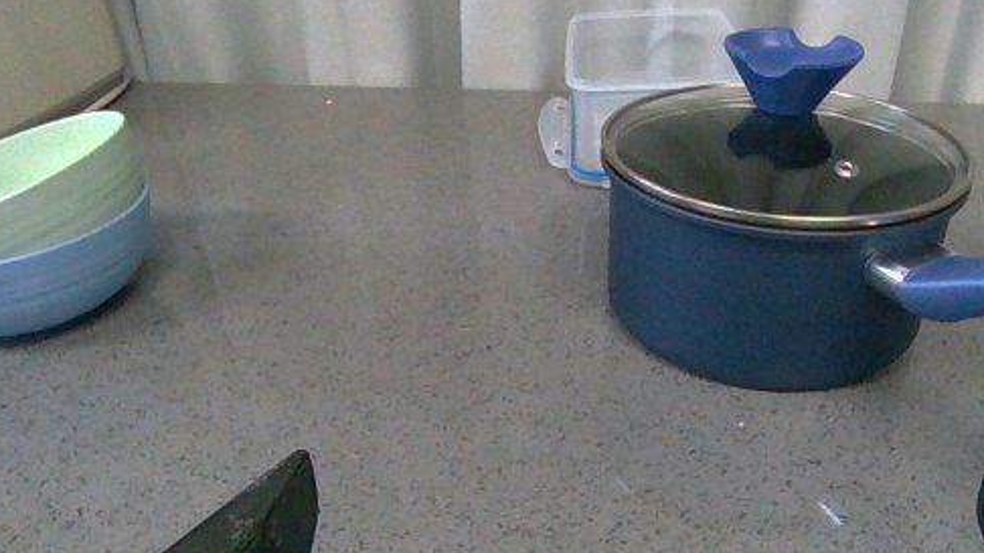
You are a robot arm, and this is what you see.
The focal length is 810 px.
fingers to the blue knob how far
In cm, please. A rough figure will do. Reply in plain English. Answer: I estimate 28 centimetres.
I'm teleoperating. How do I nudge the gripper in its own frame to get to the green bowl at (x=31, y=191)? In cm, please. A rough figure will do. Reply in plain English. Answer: Go 24 centimetres left, 7 centimetres down and 24 centimetres forward.
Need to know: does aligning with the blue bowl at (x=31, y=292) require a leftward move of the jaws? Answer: yes
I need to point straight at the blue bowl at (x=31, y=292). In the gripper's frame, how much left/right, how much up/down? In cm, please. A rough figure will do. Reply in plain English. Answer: The in-plane displacement from the gripper axis to the blue bowl at (x=31, y=292) amounts to 25 centimetres left and 11 centimetres down.
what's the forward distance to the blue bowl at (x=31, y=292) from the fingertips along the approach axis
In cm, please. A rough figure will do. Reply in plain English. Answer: 24 centimetres along the approach axis.
